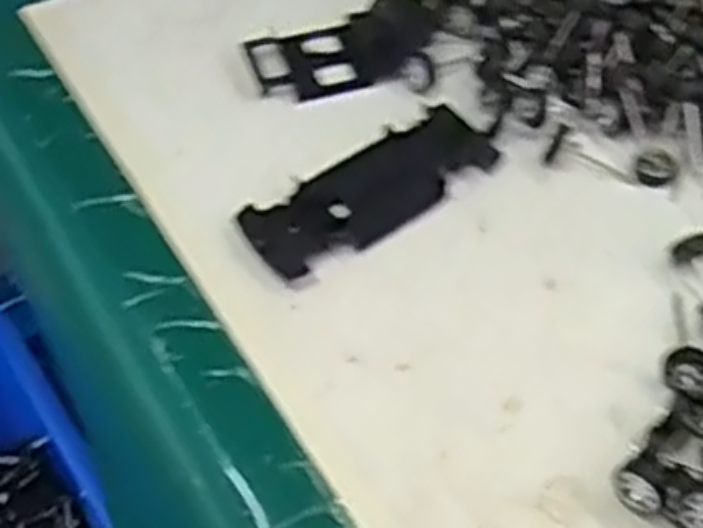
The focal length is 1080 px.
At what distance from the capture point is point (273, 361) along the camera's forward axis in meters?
0.444

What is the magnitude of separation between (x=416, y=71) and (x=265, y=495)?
0.743 ft

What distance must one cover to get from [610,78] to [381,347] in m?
0.181

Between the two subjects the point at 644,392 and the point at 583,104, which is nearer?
the point at 644,392

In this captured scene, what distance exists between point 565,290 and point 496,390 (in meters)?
0.062

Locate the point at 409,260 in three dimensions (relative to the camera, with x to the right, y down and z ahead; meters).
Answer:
(0.026, -0.002, 0.476)

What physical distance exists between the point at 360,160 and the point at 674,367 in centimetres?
17.0

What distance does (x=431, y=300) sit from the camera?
463 millimetres

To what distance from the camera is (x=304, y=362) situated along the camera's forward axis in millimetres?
443

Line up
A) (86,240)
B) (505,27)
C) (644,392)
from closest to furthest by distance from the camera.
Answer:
(644,392), (86,240), (505,27)

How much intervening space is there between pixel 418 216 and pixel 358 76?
9.2 centimetres

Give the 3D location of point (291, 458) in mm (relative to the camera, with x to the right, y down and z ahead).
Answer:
(-23, 74, 421)

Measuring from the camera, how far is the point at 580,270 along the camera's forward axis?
1.561ft

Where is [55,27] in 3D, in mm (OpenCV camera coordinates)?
(-155, -124, 559)

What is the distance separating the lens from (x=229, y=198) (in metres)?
0.481

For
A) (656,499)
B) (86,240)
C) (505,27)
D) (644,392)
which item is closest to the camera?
(656,499)

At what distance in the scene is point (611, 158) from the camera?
0.511 meters

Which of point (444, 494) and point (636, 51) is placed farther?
point (636, 51)

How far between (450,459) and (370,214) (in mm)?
121

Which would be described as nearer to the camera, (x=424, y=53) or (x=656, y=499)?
(x=656, y=499)

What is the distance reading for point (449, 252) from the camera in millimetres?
479

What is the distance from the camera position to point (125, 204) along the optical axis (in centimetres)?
48.7

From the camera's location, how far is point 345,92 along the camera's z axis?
0.530 meters
